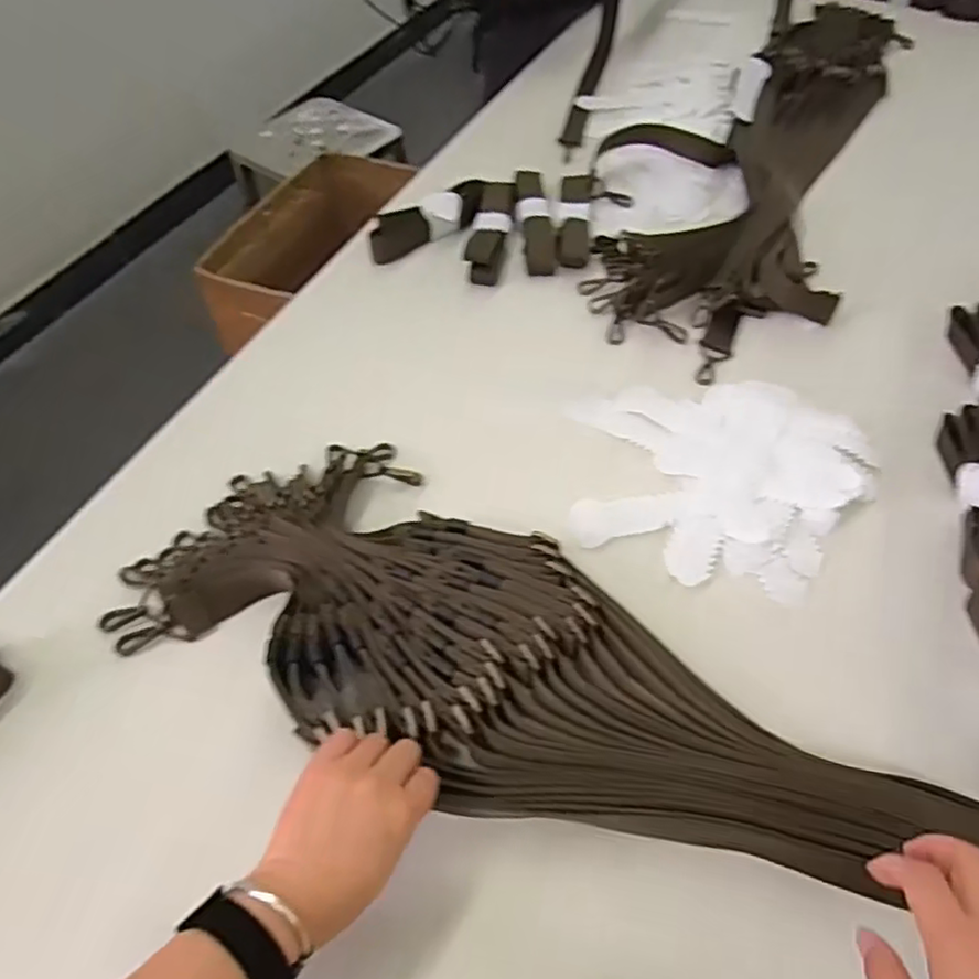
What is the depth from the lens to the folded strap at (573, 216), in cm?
98.4
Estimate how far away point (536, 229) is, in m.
0.969
